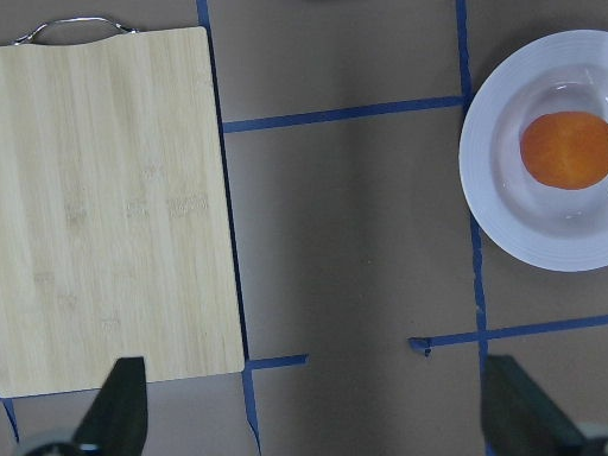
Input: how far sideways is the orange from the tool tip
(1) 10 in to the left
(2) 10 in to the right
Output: (2) 10 in to the right
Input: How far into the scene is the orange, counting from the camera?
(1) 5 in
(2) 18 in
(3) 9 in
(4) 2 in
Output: (2) 18 in
